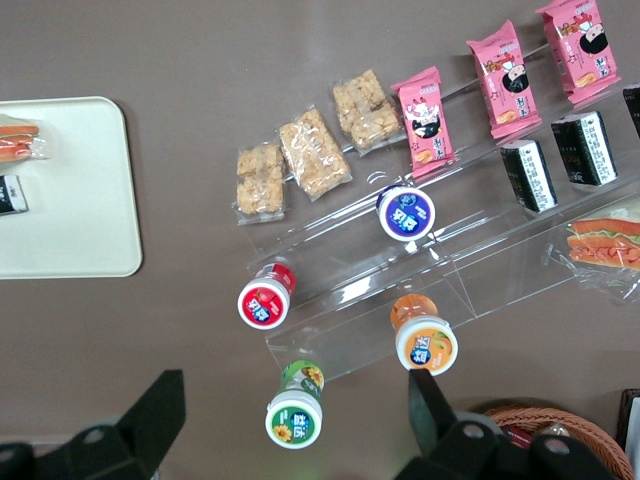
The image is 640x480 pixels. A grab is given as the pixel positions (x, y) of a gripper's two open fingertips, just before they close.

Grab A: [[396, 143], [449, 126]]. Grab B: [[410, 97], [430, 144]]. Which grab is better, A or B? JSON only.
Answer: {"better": "A", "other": "too_narrow"}

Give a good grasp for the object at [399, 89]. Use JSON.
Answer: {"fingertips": [[395, 125], [445, 116]]}

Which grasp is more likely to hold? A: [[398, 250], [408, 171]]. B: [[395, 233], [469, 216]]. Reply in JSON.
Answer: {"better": "A", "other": "finger_hits_object"}

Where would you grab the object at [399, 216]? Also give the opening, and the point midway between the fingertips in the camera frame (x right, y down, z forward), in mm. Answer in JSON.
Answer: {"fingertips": [[380, 238], [428, 184]], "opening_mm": 75, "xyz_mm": [85, -31, 414]}

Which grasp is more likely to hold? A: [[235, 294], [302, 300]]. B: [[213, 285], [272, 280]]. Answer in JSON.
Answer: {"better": "A", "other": "finger_hits_object"}

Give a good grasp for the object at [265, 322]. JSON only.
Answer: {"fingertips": [[240, 279], [296, 313]]}

